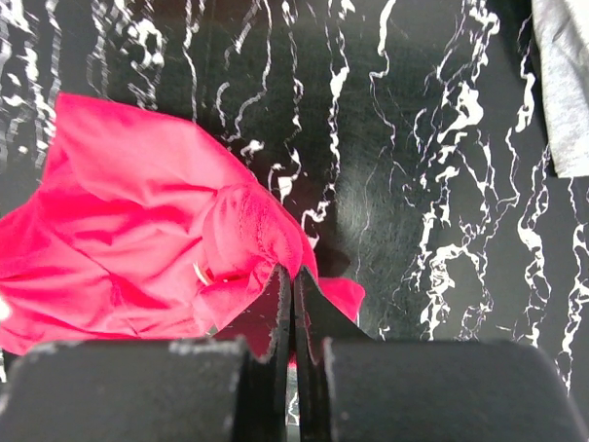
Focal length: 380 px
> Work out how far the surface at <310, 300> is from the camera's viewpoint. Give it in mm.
106 mm
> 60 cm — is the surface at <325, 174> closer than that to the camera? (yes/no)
yes
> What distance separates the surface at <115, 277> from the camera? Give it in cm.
37.6 cm
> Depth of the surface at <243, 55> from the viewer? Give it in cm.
36.1 cm
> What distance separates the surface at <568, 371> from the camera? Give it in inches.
15.1 in
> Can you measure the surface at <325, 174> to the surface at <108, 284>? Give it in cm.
24.0 cm
